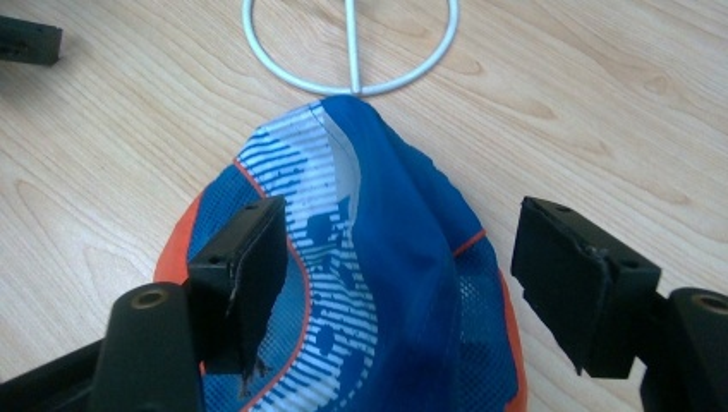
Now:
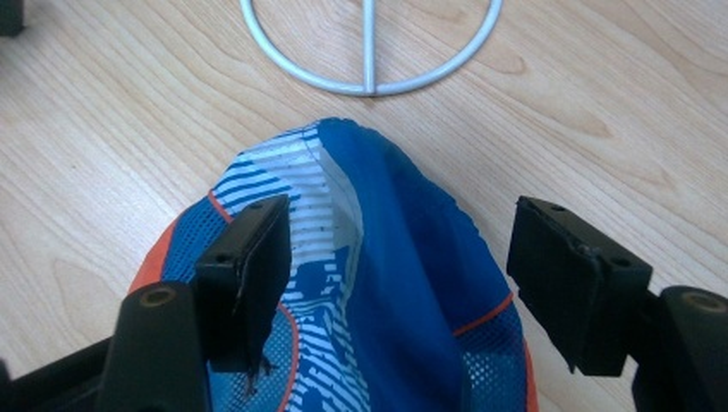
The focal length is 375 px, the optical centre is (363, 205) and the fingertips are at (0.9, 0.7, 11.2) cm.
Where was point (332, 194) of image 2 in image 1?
[333, 153]
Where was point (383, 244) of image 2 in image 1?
[379, 187]
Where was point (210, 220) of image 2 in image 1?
[234, 181]
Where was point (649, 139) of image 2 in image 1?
[587, 118]
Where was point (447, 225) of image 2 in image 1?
[427, 177]
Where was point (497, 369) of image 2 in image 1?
[477, 287]
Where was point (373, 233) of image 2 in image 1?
[370, 179]
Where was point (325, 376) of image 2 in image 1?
[335, 314]
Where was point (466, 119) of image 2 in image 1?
[437, 110]
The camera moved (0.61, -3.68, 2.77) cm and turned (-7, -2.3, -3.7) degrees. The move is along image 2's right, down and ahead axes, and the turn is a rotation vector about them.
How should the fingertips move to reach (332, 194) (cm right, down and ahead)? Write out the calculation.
Same point in image 1: (333, 153)
Lens distortion: small
Corrected for the turn = (333, 153) rotated by (7, 2.3, 3.7) degrees = (353, 104)
Disparity in y = 104 − 194 = -90 px
Pixels from centre = 104 − 205 = -101 px
Depth = (focal length × move down − pixels from centre × move ahead) ÷ disparity = (375 × (-3.68) − (-101) × 2.77) ÷ (-90) = (-1380 − (-279.77)) ÷ (-90) = -1100.23 ÷ (-90) = 12.2 cm
Right of the camera = (x − centre x) × depth ÷ focal length = (332 − 363) × 12.2 ÷ 375 = -1.0 cm
Down from the camera = (y − centre y) × depth ÷ focal length = (194 − 205) × 12.2 ÷ 375 = -0.4 cm
Offset = (right, down, depth) − fingertips = (-1.0, -0.4, 12.2) − (0.9, 0.7, 11.2) = (-1.9, -1.1, 1.0) cm
Would the fingertips close on that exact spot? maybe
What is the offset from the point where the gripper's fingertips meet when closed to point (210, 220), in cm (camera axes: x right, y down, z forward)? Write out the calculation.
Same point in image 1: (234, 181)
Lens distortion: small
Corrected for the turn = (234, 181) rotated by (7, 2.3, 3.7) degrees = (252, 127)
Disparity in y = 127 − 220 = -93 px
Pixels from centre = 127 − 205 = -78 px
Depth = (focal length × move down − pixels from centre × move ahead) ÷ disparity = (375 × (-3.68) − (-78) × 2.77) ÷ (-93) = (-1380 − (-216.06)) ÷ (-93) = -1163.94 ÷ (-93) = 12.5 cm
Right of the camera = (x − centre x) × depth ÷ focal length = (210 − 363) × 12.5 ÷ 375 = -5.1 cm
Down from the camera = (y − centre y) × depth ÷ focal length = (220 − 205) × 12.5 ÷ 375 = 0.5 cm
Offset = (right, down, depth) − fingertips = (-5.1, 0.5, 12.5) − (0.9, 0.7, 11.2) = (-6.0, -0.2, 1.3) cm
Would the fingertips close on that exact spot? no
